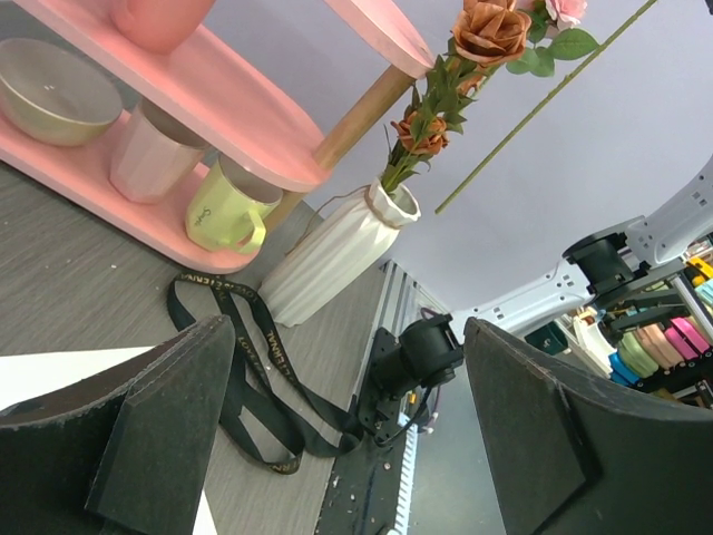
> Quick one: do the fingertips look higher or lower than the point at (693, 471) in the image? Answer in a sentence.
The fingertips are higher in the image.
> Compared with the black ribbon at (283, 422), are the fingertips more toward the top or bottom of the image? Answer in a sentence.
The fingertips are nearer the top of the image than the black ribbon at (283, 422).
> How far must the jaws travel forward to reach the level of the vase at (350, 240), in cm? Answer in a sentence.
Depth-wise, along the approach, the vase at (350, 240) lies in front of the fingers by 26.5 cm.
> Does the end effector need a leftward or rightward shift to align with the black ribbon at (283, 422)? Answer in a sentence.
With the gripper as reference, the black ribbon at (283, 422) sits to the left.
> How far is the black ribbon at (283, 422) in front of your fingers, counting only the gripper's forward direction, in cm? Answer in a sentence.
Measured along the approach axis, the fingertips are short of the black ribbon at (283, 422) by 10.5 cm.
